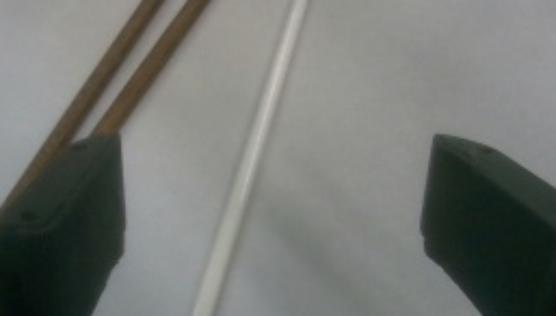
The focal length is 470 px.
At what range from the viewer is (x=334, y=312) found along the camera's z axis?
158 mm

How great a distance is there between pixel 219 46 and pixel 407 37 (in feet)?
0.226

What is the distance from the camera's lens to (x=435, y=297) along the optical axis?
0.161 metres

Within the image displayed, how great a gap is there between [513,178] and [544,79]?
0.370ft

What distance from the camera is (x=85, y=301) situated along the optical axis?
0.249ft

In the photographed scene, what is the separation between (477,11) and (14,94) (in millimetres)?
173

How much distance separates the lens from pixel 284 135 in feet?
0.544

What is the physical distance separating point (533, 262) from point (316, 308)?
93 mm

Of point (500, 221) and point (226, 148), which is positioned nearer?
point (500, 221)

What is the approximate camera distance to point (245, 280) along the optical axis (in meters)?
0.157

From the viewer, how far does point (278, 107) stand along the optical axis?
0.549ft

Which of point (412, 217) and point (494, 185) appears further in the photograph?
point (412, 217)

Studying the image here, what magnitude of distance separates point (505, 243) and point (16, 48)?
0.543ft

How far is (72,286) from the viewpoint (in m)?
0.070

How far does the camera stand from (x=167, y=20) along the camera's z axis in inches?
6.66

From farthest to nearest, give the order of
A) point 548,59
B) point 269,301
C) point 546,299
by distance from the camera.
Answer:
point 548,59
point 269,301
point 546,299

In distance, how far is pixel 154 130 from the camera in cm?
16.2

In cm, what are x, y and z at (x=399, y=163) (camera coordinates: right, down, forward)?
(4.1, 0.2, 16.7)

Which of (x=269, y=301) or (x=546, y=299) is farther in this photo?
(x=269, y=301)

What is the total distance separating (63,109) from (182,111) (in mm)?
43

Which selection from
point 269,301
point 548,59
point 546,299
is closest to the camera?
point 546,299

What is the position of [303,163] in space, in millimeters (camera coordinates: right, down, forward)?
(8, 2, 165)

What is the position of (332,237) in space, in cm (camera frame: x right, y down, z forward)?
(1.7, 2.6, 16.2)
